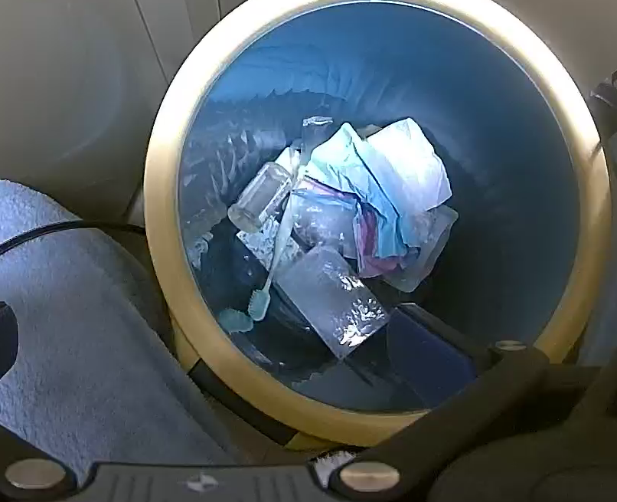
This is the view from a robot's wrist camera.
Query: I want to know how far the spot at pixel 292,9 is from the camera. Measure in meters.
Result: Around 0.340 meters.
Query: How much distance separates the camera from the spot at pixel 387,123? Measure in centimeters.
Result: Maybe 53.8 centimeters.
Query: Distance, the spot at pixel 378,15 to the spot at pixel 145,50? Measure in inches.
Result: The distance is about 10.6 inches.
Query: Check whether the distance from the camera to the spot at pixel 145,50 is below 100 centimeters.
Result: Yes
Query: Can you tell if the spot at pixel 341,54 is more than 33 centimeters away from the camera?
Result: Yes
